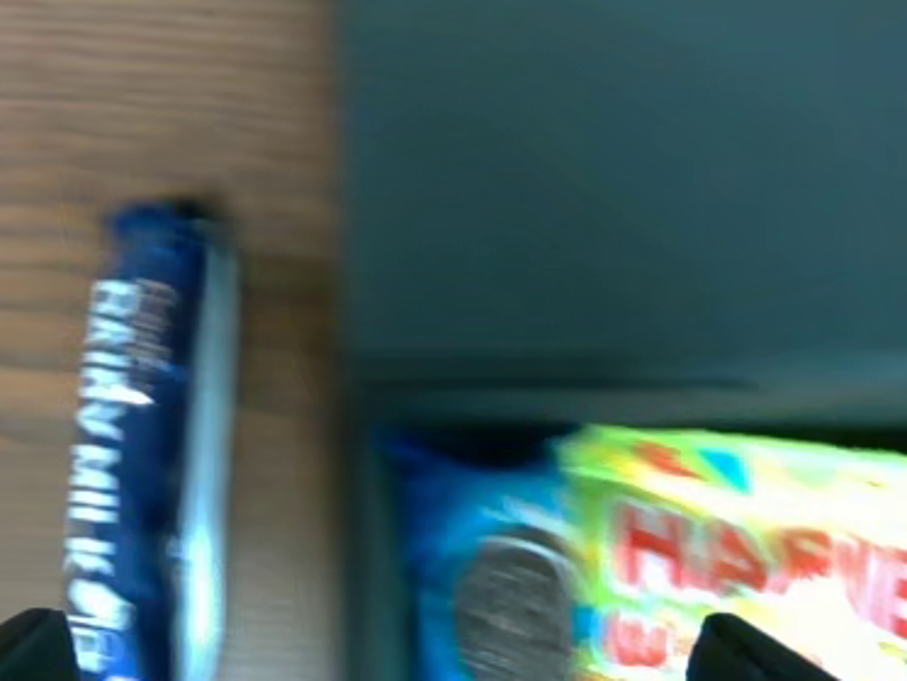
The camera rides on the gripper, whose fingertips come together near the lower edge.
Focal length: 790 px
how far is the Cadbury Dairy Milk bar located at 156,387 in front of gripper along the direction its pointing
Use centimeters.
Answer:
10.5 centimeters
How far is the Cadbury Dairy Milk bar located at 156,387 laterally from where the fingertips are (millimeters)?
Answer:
54 millimeters to the left
